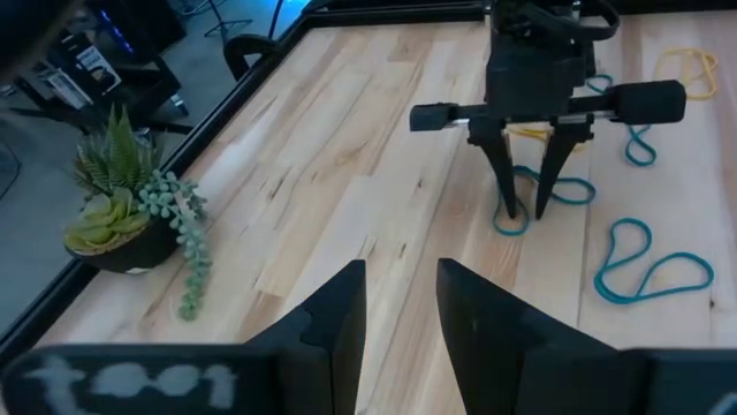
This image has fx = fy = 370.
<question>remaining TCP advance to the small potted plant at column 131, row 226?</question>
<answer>About 20.5 centimetres along the axis.</answer>
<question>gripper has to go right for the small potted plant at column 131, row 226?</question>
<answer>nope</answer>
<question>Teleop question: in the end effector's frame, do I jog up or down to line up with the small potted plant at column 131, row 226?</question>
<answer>Go down.</answer>
